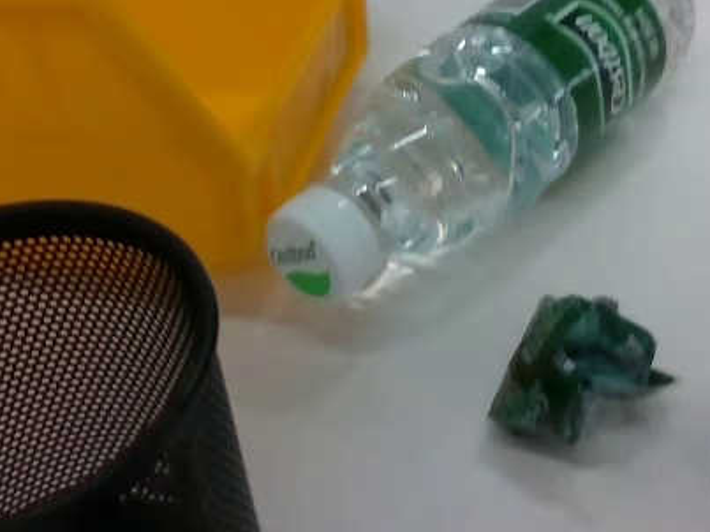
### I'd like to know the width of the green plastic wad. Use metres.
0.027

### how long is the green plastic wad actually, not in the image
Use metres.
0.044

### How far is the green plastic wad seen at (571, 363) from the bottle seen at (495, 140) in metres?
0.079

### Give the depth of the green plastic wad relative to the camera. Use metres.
0.266

